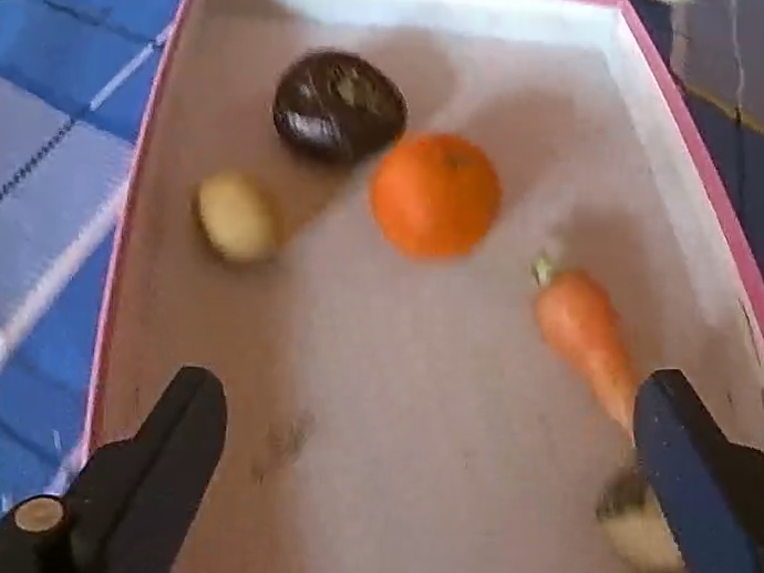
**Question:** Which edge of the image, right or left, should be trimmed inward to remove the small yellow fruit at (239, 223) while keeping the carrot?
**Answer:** left

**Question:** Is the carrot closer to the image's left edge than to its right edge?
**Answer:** no

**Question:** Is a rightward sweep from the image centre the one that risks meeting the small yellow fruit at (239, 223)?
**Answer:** no

